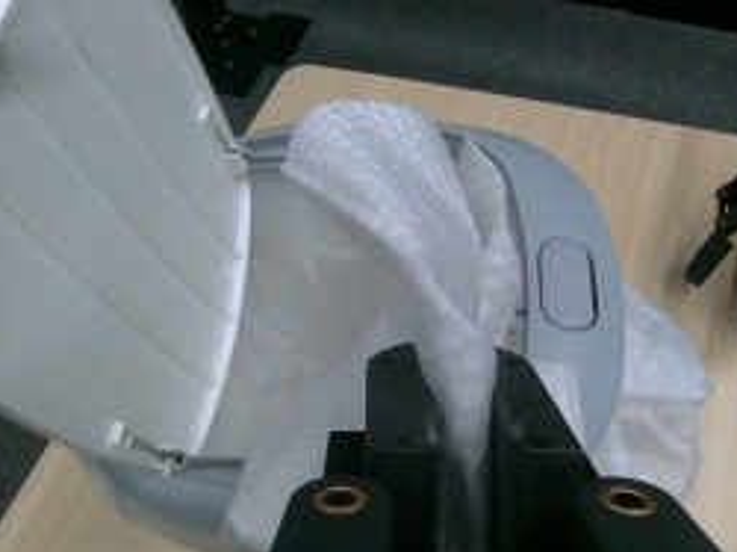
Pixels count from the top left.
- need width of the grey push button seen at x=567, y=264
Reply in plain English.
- The width of the grey push button seen at x=567, y=264 is 2.0 cm.
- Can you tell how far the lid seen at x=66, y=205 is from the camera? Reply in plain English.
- The lid seen at x=66, y=205 sits 19.3 cm from the camera.
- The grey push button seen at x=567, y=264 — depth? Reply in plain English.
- The estimated depth of the grey push button seen at x=567, y=264 from the camera is 24.5 cm.
